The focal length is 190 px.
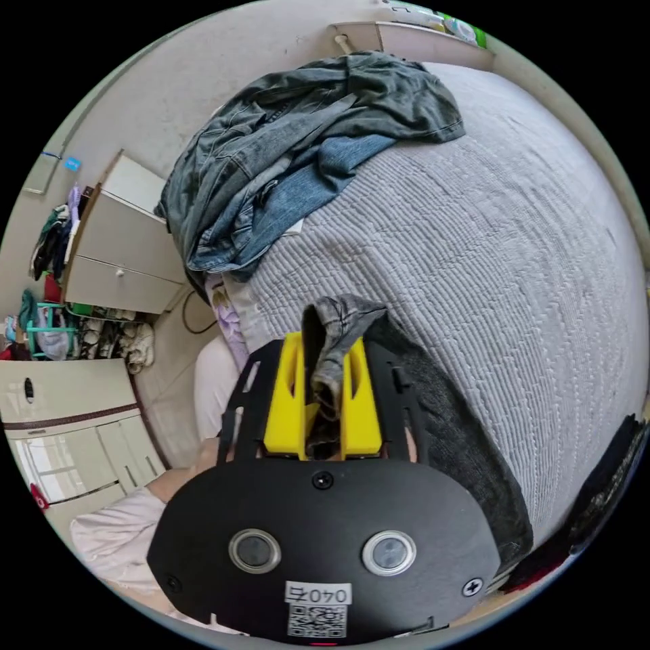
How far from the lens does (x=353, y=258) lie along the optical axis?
232 mm

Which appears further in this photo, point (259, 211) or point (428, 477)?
point (259, 211)

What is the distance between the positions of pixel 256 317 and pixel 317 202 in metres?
0.192

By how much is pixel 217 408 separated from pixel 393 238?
399 millimetres

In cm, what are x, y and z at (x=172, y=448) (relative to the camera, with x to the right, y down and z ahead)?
(-123.9, 95.4, 106.3)

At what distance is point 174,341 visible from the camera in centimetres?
105.4

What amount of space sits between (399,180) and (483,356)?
28.2cm

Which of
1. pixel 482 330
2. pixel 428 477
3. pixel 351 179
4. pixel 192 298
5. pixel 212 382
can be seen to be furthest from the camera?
pixel 192 298

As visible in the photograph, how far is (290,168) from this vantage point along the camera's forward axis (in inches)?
9.51

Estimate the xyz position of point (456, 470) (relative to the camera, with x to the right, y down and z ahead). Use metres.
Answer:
(0.170, 0.181, 0.171)

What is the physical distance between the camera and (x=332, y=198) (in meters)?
0.244

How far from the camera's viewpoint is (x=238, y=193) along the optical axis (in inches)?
8.78

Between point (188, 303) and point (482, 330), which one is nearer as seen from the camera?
point (482, 330)

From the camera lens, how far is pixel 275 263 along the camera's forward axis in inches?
10.09

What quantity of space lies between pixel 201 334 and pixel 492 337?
4.056 feet

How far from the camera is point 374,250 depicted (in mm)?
227

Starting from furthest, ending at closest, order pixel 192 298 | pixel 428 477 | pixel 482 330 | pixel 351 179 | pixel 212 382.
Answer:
pixel 192 298 > pixel 212 382 > pixel 351 179 > pixel 482 330 > pixel 428 477

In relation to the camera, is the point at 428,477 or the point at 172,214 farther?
the point at 172,214

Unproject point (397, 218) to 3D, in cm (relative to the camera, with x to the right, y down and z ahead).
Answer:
(10.0, -15.6, 22.5)

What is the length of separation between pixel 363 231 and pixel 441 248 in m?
0.108

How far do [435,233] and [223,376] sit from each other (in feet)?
1.318

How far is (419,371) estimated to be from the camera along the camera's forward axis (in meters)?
0.196

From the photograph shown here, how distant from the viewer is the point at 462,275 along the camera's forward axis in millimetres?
204
